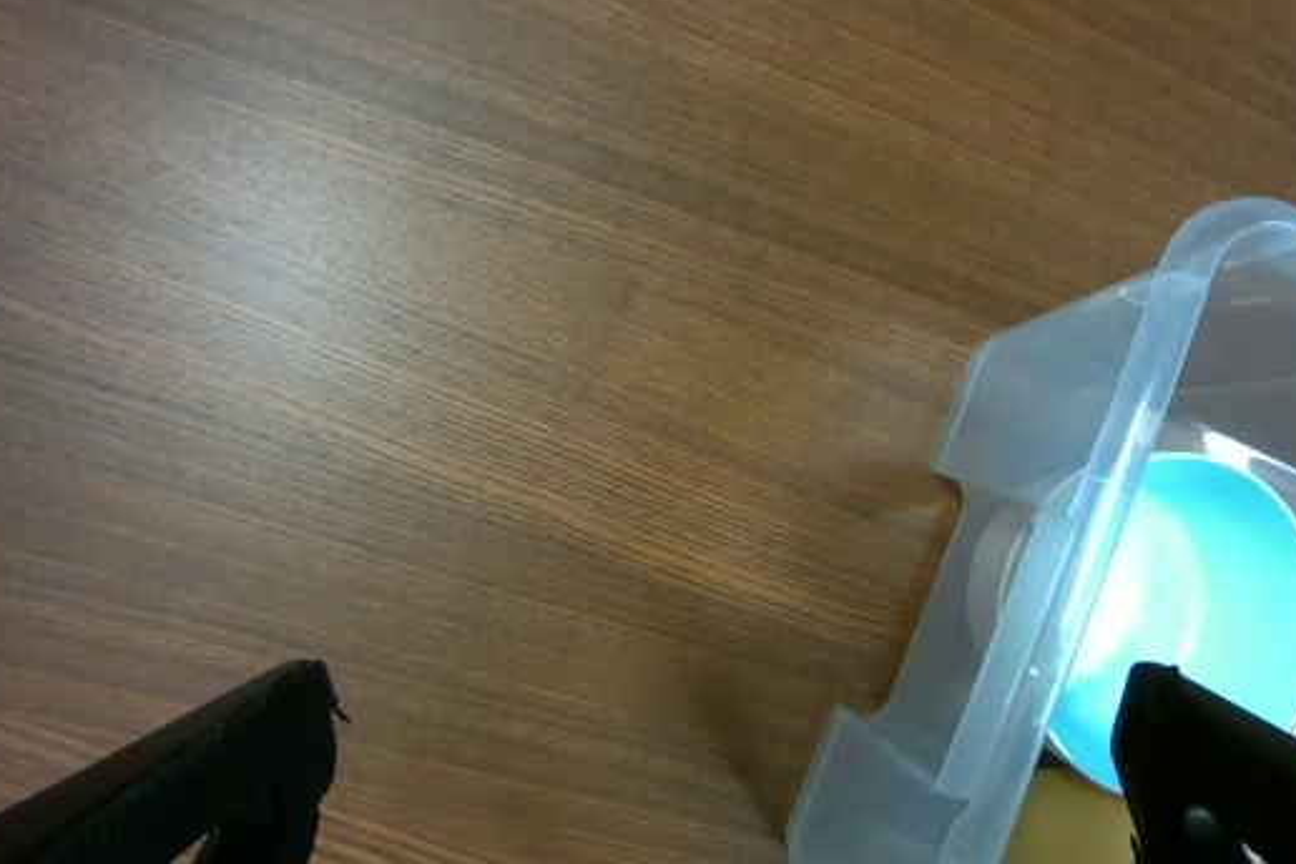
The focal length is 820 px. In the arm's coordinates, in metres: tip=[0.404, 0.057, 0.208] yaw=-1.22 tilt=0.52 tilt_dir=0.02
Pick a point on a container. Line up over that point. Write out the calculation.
Container: at (1277, 357)
Where the gripper would land: (621, 520)
Error right in the picture ≈ 0.216 m
Error up in the picture ≈ 0.061 m
Picture right, in the arm's axes = (cos(yaw), sin(yaw)) = (cos(-1.22), sin(-1.22)) = (0.344, -0.939)
Picture up, in the arm's axes = (-sin(yaw), cos(yaw)) = (0.939, 0.344)
Move = error right × picture right + error up × picture up = 0.216 × (0.344, -0.939) + 0.061 × (0.939, 0.344) = (0.132, -0.182) m
Goal = tip + move = (0.404, 0.057) + (0.132, -0.182) = (0.536, -0.125) m
Distance to move = √(0.132² + (-0.182)²) = 0.225 m
Lined up to begin with (within 0.02 m)? 0.225 ≥ 0.02, so no
